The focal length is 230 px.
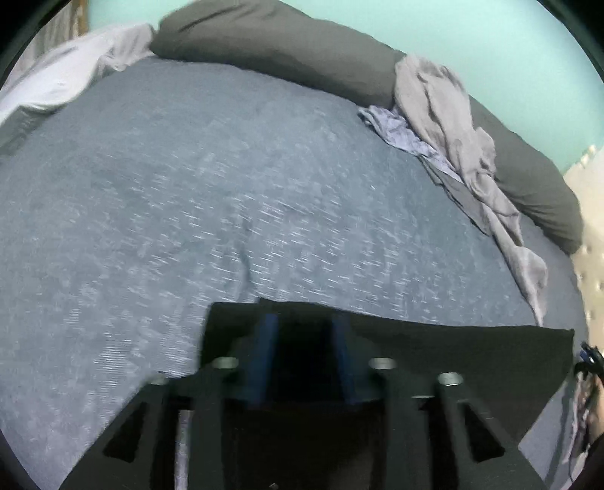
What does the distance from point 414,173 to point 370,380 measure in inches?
15.46

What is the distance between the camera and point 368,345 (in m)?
0.091

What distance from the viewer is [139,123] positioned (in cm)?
26.2

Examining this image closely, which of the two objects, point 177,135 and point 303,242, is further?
point 177,135

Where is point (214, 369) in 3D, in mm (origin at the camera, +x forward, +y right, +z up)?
(73, -32, -42)

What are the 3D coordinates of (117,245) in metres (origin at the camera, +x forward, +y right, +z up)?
(0.169, -0.176, 0.009)

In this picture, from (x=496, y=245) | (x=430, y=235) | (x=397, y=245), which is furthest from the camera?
(x=496, y=245)

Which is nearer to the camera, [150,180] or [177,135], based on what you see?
[150,180]

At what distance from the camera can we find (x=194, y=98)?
32.3cm

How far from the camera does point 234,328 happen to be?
143mm

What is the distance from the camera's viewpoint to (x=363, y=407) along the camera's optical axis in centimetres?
6.3

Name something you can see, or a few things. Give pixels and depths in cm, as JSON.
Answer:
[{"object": "crumpled light grey garment", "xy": [460, 143], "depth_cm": 39.1}, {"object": "blue-grey bedspread", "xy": [188, 196], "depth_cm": 21.7}, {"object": "pale blue patterned cloth", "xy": [399, 132], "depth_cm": 40.6}]

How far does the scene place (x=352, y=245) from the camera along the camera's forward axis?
239 millimetres

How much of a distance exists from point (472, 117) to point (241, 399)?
754mm

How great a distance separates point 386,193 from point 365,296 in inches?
6.48

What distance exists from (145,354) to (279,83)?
545mm

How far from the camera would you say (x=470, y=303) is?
253mm

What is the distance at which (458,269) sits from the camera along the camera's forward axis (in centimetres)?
27.9
